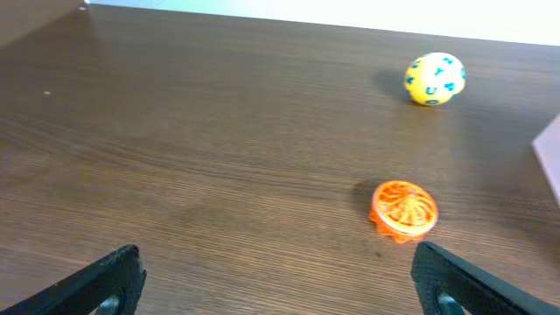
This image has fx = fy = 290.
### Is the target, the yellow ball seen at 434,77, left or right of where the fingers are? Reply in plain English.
To reach the yellow ball seen at 434,77, the hand has to go right.

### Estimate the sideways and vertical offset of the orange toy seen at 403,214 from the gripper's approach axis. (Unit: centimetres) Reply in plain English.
The alignment correction needed for the orange toy seen at 403,214 in the gripper's own frame is 10.2 cm to the right and 7.3 cm down.

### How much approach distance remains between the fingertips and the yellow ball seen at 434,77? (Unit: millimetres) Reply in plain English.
The approach-axis offset between the TCP and the yellow ball seen at 434,77 is 272 mm.

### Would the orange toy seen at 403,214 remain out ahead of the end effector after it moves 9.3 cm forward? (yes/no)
Yes

